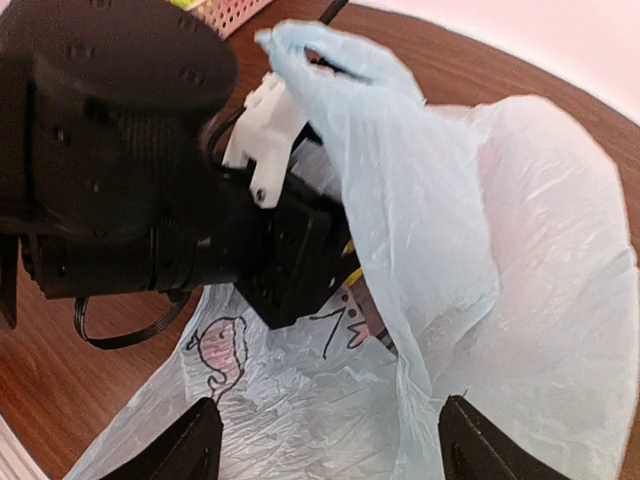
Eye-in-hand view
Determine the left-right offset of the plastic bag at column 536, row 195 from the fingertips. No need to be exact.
20 centimeters right.

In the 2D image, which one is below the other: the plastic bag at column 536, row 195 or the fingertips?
The fingertips.

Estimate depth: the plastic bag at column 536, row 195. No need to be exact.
28 centimeters.

